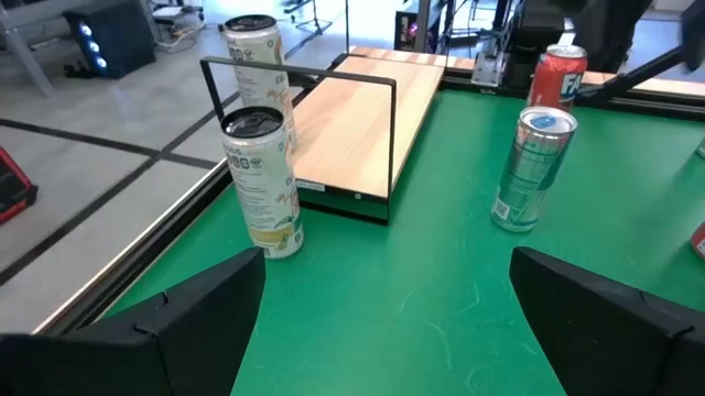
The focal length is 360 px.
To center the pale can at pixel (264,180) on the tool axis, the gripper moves 3.6in to the left and 1.4in down.
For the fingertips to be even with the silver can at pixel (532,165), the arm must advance 9.9in.
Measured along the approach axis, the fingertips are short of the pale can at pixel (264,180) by 8.1in.
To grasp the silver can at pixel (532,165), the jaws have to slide right.
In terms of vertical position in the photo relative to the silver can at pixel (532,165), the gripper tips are further down.
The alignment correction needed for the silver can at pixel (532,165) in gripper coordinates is 6.5in to the right and 1.3in down.
